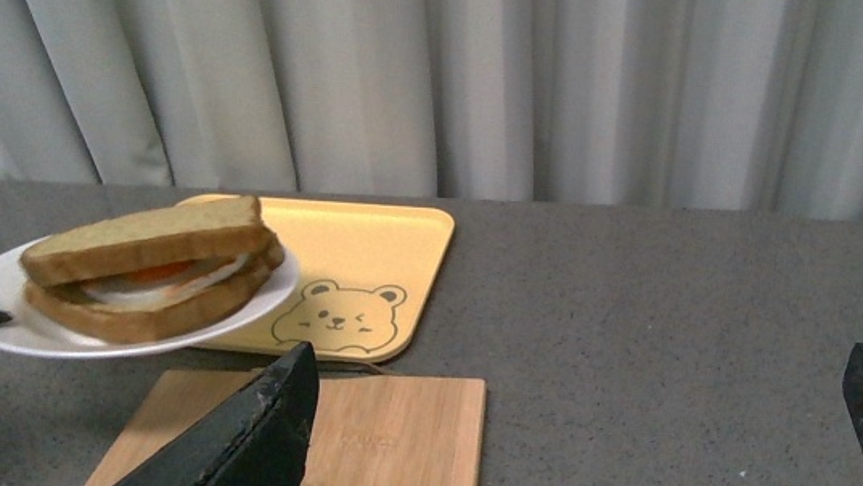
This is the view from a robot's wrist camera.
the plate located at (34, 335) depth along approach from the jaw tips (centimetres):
21.5
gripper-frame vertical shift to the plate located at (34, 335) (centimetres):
down by 18.2
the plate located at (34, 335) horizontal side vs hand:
left
